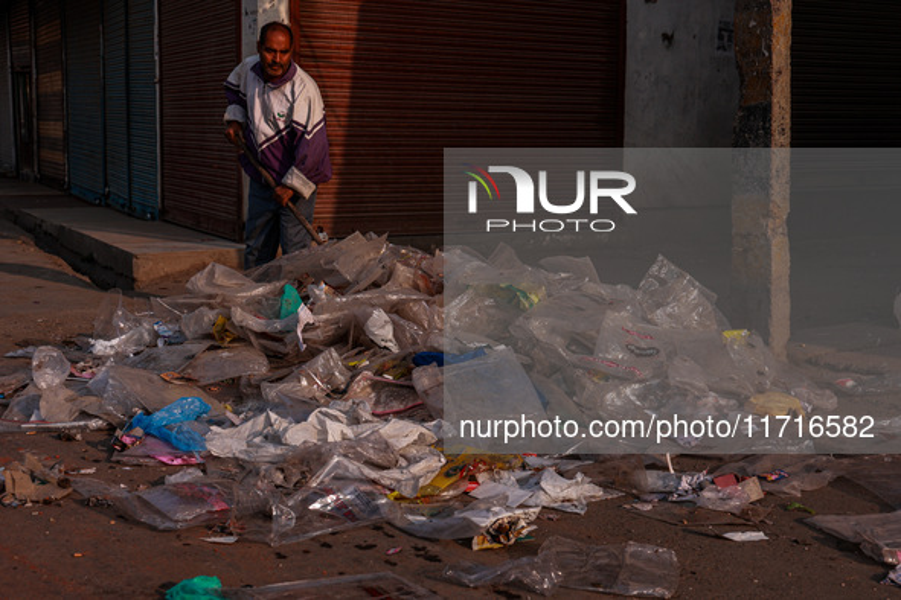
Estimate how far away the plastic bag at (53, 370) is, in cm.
489.8
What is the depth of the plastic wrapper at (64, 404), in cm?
455.1
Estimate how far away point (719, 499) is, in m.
3.674
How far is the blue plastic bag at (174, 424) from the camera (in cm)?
428.9
